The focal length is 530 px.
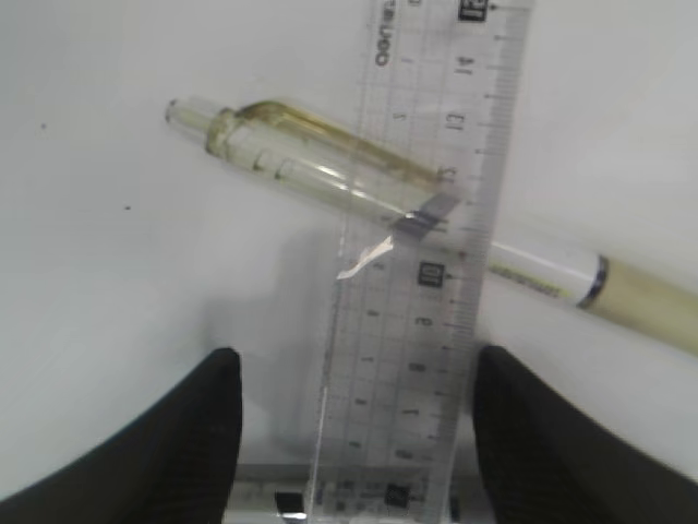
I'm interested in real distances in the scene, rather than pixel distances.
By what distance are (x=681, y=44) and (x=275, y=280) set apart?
9.6 cm

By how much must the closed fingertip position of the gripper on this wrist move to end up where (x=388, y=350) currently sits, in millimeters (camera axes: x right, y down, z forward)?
(7, -8, 0)

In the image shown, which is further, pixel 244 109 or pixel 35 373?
pixel 35 373

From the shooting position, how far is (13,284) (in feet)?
0.452

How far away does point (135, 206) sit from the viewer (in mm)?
128

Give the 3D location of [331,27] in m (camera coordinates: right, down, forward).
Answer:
(-0.004, -0.045, 0.113)

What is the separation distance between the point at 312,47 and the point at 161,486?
3.41 inches

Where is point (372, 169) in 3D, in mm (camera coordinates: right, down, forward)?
(5, -16, 111)

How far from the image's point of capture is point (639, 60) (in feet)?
0.342

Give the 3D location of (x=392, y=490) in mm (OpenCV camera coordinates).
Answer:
(10, 56, 123)

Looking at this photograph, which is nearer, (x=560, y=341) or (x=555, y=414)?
(x=555, y=414)

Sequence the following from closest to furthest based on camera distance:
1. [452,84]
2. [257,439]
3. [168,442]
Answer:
[168,442] < [452,84] < [257,439]

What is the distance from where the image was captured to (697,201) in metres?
0.107

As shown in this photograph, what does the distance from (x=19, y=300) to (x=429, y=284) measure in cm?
10.4

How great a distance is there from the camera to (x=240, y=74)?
118 mm

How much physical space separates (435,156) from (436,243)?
0.060 ft

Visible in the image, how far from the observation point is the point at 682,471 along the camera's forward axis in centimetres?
11.8

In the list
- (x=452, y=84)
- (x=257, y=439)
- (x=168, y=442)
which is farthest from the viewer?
(x=257, y=439)

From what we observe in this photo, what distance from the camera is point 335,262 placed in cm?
12.3

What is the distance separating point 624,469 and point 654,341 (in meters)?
0.051

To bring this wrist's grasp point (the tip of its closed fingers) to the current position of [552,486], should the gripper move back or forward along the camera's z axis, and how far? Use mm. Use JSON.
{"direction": "back", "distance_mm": 41}

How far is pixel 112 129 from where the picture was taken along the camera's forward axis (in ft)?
0.411

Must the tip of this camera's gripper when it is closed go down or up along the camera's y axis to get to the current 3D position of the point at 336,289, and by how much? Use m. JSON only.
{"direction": "up", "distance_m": 0.021}

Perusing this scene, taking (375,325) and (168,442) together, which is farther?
(375,325)

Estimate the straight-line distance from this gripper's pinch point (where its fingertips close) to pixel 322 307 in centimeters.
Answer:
2.0

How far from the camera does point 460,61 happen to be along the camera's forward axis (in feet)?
0.360

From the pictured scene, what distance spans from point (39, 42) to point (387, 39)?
0.263 feet
